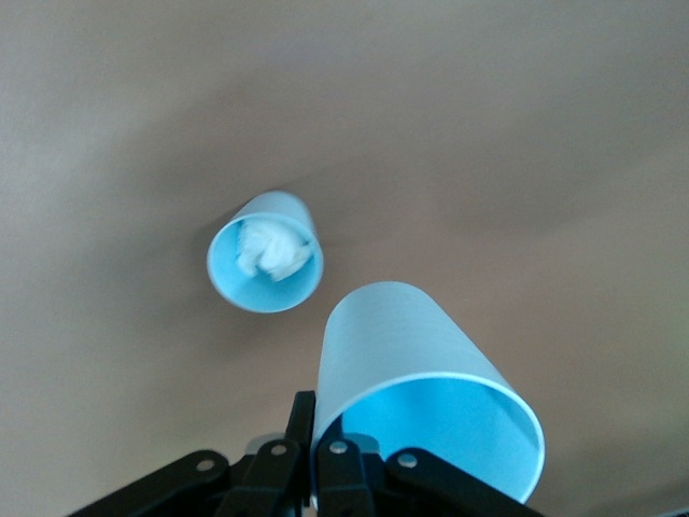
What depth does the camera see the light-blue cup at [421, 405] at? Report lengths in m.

0.190

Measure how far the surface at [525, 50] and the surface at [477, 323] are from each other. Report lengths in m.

0.244

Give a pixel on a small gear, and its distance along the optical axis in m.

Not found.

